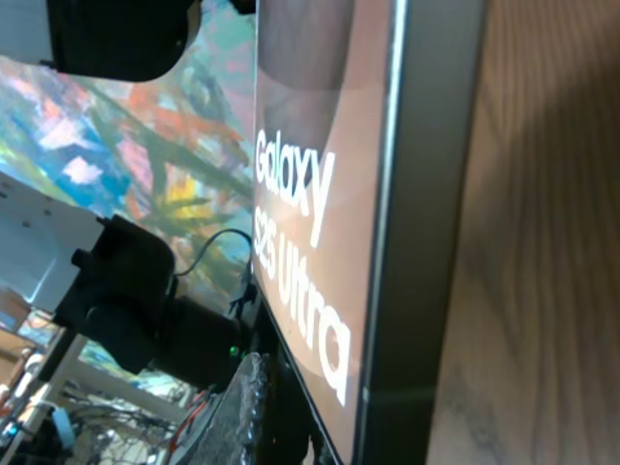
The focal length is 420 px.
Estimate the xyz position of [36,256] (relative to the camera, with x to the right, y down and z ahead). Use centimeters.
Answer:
(-17.6, 1.5, 25.5)

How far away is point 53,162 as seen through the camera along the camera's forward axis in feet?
3.918

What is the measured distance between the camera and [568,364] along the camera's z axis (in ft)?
0.582

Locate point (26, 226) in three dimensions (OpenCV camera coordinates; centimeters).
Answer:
(-18.5, -0.4, 25.7)

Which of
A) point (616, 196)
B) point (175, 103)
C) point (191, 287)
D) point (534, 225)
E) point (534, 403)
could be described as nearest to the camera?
point (534, 403)

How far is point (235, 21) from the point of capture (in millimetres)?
745

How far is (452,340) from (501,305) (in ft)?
0.101

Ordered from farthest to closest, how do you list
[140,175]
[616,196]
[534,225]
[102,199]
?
[102,199] → [140,175] → [534,225] → [616,196]

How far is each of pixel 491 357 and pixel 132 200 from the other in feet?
4.047

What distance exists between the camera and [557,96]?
266 mm

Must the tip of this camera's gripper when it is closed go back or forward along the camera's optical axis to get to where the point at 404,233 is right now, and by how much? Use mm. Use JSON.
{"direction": "back", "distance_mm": 50}

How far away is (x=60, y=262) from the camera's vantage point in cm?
26.1

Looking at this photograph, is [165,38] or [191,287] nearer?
[165,38]

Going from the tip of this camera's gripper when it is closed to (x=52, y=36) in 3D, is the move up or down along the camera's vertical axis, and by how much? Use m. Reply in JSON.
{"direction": "up", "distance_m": 0.124}

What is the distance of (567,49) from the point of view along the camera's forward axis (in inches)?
11.06

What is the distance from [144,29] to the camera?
0.607 feet

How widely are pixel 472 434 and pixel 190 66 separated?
83.7 cm

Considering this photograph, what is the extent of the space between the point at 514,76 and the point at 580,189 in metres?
0.128

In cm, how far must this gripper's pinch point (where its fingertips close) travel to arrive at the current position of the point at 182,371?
25.3

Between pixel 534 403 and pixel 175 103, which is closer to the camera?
pixel 534 403

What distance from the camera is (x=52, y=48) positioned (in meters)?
0.184

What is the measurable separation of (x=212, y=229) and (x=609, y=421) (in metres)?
1.184

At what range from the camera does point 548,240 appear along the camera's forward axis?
216 mm

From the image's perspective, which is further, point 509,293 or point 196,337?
point 196,337

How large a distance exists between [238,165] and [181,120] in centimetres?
17.2

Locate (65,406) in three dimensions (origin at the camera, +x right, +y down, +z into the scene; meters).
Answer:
(-0.744, 0.529, 1.211)

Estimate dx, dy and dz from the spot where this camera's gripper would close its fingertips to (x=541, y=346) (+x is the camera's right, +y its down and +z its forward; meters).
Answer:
(0.108, 0.015, 0.095)
